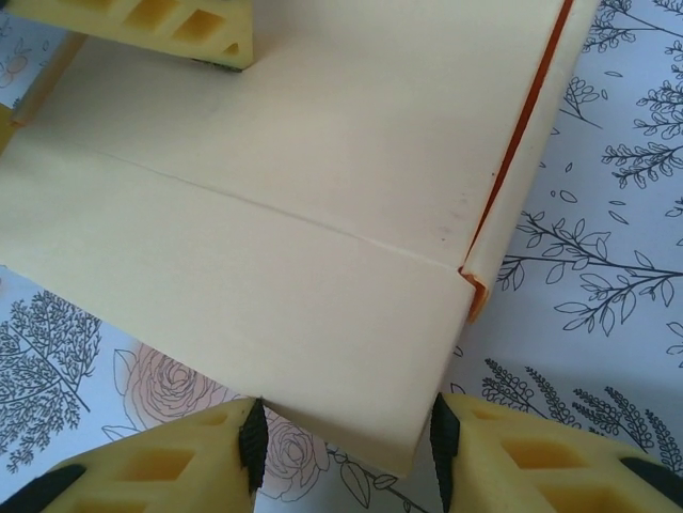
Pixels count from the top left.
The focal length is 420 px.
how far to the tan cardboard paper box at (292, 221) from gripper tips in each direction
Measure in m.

Left by 0.014 metres, up by 0.036 metres, forward by 0.026 metres.

